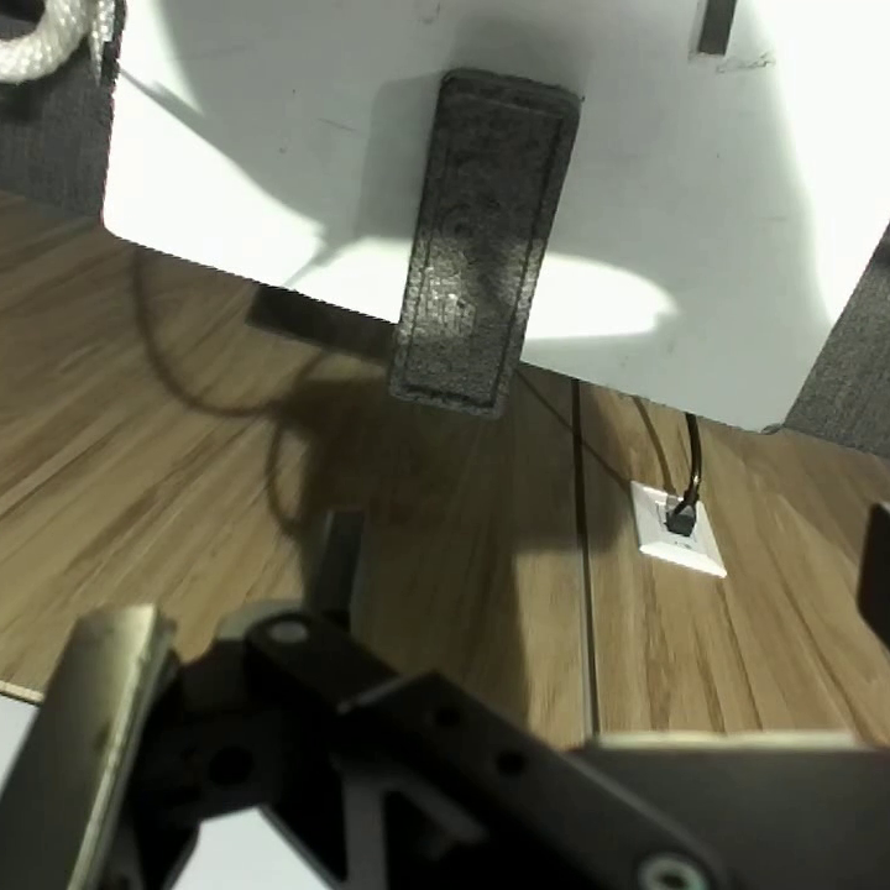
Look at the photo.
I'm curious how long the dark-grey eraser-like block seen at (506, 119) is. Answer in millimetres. 126 mm
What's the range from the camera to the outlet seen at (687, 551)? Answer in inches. 33.9 in
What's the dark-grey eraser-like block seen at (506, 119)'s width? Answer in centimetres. 4.8 cm
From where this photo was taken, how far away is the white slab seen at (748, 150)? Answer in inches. 13.3 in
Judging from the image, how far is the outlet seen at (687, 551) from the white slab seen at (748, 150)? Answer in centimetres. 57.5 cm
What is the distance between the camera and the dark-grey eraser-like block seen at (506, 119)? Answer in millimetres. 320 mm
